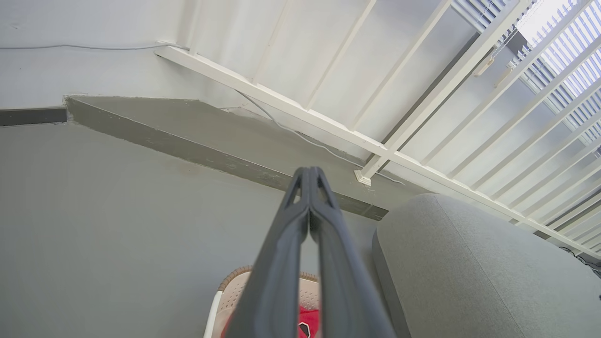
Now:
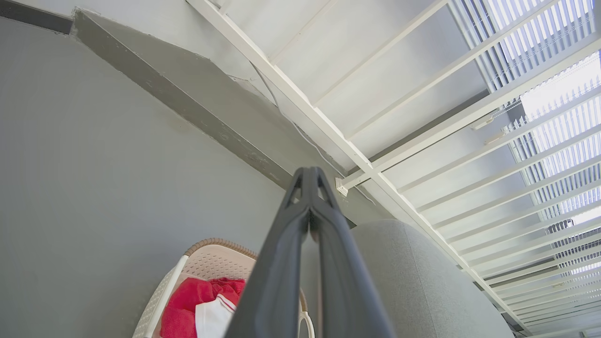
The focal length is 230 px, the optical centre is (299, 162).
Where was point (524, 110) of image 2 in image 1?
[524, 37]
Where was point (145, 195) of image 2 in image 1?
[173, 244]
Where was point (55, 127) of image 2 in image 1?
[76, 207]
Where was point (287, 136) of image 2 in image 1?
[293, 146]
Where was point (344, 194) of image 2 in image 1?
[368, 184]
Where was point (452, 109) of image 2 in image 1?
[449, 63]
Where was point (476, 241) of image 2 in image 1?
[524, 189]
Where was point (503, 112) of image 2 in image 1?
[502, 48]
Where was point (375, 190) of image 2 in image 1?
[399, 170]
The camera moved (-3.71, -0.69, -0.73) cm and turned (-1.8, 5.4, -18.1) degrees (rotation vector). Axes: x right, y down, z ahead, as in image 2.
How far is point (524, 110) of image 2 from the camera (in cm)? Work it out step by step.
Same point in image 1: (524, 37)
Lens distortion: too large to triangulate
Estimated depth ≈ 82.0 cm
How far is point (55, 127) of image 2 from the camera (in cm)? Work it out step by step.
Same point in image 1: (76, 207)
Lens distortion: too large to triangulate
Estimated depth ≈ 41.2 cm
